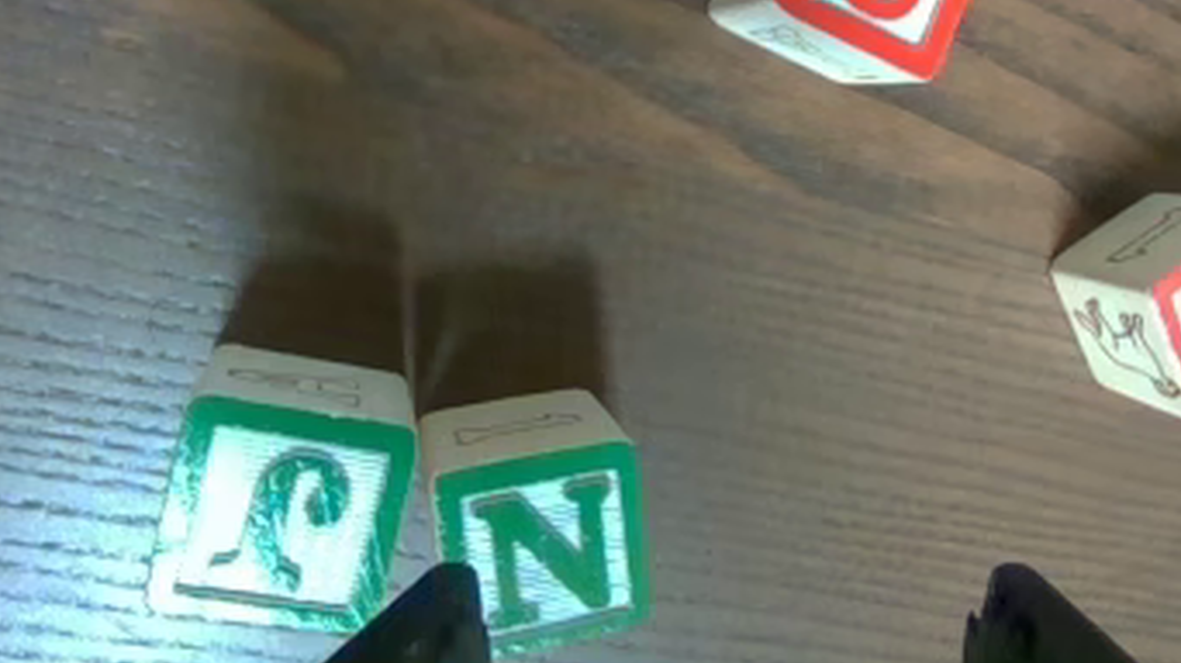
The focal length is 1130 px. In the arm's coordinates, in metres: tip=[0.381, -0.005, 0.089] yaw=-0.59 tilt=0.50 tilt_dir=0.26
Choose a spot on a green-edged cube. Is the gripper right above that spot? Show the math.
Green-edged cube: pixel (530, 457)
Where the gripper would land: (539, 415)
Error right in the image ≈ -0.002 m
Error up in the image ≈ -0.004 m
Image right, in the arm's axes = (cos(yaw), sin(yaw)) = (cos(-0.59), sin(-0.59)) = (0.831, -0.556)
Image up, in the arm's axes = (-sin(yaw), cos(yaw)) = (0.556, 0.831)
Move = error right × image right + error up × image up = -0.002 × (0.831, -0.556) + (-0.004) × (0.556, 0.831) = (-0.004, -0.002) m
Target = tip + move = (0.381, -0.005) + (-0.004, -0.002) = (0.377, -0.007) m
Distance to move = √((-0.004)² + (-0.002)²) = 0.004 m
Lined up (within 0.02 m)? 0.004 < 0.02, so yes
